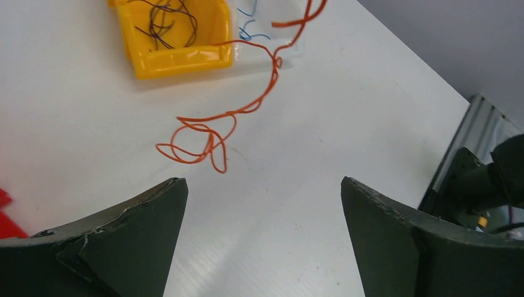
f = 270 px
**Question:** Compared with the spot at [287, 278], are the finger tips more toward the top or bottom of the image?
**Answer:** top

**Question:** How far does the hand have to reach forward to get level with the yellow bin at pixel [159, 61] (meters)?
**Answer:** about 0.19 m

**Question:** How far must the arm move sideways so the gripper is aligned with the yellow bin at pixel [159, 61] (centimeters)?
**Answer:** left by 12 cm

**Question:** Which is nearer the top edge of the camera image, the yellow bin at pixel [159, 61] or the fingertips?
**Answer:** the yellow bin at pixel [159, 61]

